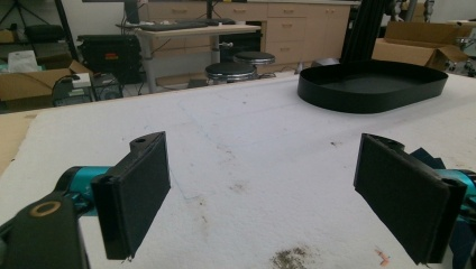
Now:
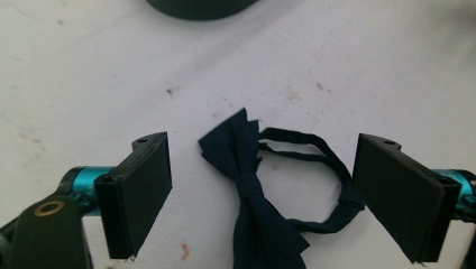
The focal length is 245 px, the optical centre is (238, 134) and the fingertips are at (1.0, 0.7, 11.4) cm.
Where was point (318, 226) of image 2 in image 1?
out of view
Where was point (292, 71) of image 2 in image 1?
[449, 148]
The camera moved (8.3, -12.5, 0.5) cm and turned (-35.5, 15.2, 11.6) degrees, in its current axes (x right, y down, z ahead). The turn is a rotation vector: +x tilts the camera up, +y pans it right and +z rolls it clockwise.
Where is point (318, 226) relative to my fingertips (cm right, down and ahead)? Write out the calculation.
Same point in image 1: out of view, so can't triangulate
Depth by eye: about 17.5 cm
Right of the camera: about 5.8 cm
Down from the camera: about 6.7 cm
Offset = (right, down, depth) - fingertips = (5.8, 6.7, 17.5) - (1.0, 0.7, 11.4) = (4.8, 6.0, 6.1) cm
Between the fingers? no
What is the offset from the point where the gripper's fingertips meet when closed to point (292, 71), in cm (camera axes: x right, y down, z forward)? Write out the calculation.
Same point in image 1: (449, 148)
Lens distortion: small
With the camera's turn undone = (449, 148) rotated by (35.5, -15.2, -11.6) degrees = (368, -49)
Parallax in y = -49 - 71 = -120 px
Pixels from centre = -49 - 134 = -183 px
Depth = (focal length * move down - pixels from centre * move ahead) / parallax = (245 * (-12.5) - (-183) * 0.5) / (-120) = (-3062.5 - (-91.5)) / (-120) = -2971 / (-120) = 24.8 cm
Right of the camera = (x - centre x) * depth / focal length = (292 - 238) * 24.8 / 245 = 5.5 cm
Down from the camera = (y - centre y) * depth / focal length = (71 - 134) * 24.8 / 245 = -6.4 cm
Offset = (right, down, depth) - fingertips = (5.5, -6.4, 24.8) - (1.0, 0.7, 11.4) = (4.5, -7.1, 13.4) cm
Between the fingers? no
